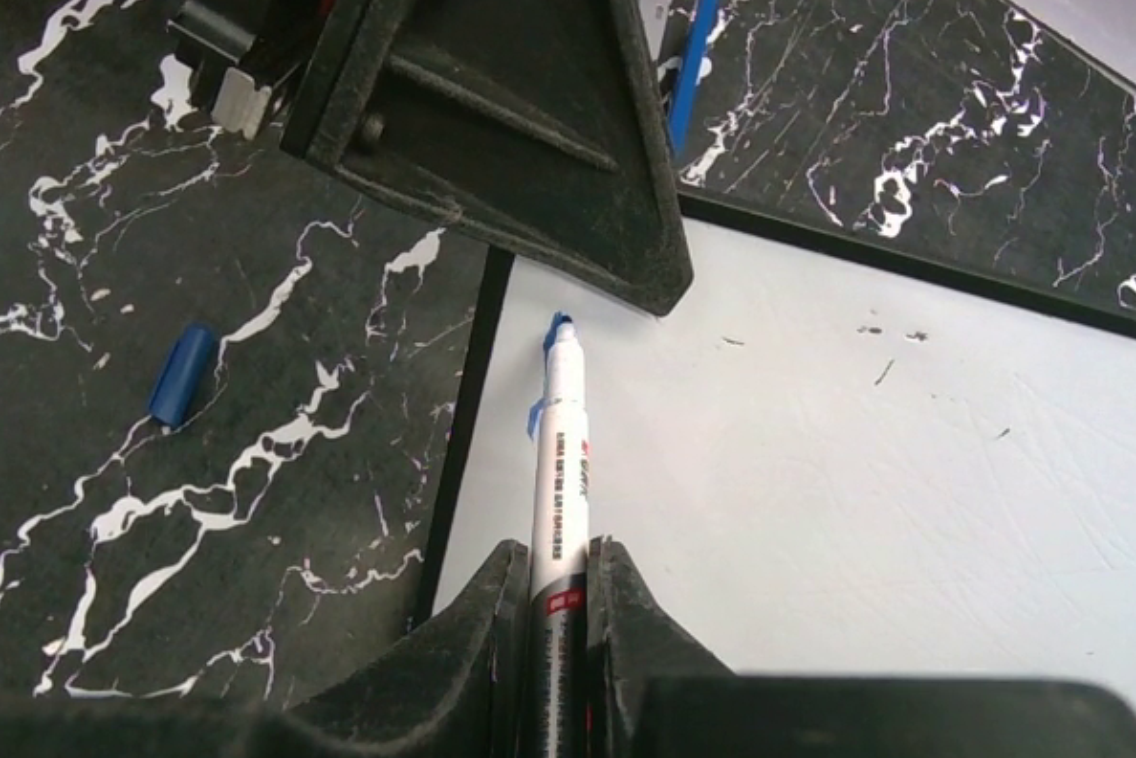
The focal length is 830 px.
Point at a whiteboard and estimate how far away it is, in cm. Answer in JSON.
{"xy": [930, 483], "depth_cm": 23.3}
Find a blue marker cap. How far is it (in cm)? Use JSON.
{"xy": [186, 362], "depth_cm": 32.2}
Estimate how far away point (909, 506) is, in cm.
23.8
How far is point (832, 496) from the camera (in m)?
0.236
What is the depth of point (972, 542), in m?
0.247
